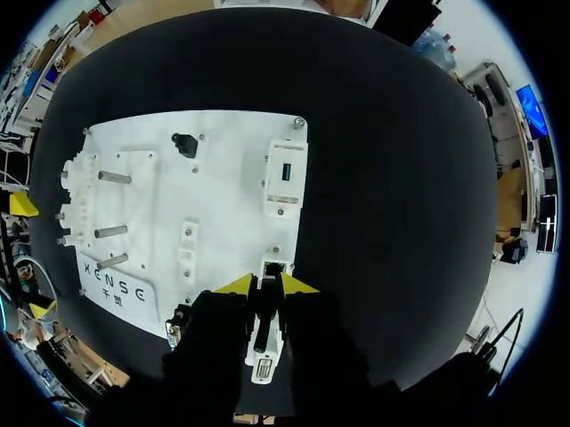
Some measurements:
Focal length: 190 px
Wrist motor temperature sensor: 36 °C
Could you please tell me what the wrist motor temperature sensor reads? 36 °C
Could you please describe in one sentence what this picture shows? A wide-angle view from a gripper shows a white board with metal pegs and several small fixtures on a dark round-edged table, with a cluttered room around it.
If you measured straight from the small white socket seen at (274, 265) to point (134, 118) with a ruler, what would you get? Around 21.5 centimeters.
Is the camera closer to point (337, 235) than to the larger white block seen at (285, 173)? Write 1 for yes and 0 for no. 0
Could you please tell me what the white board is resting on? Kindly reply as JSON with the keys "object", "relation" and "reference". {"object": "white board", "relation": "on", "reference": "dark table"}
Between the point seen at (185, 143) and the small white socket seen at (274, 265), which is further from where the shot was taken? The small white socket, it's more distant.
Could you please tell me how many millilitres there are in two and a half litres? 2,500 millilitres
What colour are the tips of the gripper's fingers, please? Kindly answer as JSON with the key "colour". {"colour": "yellow"}
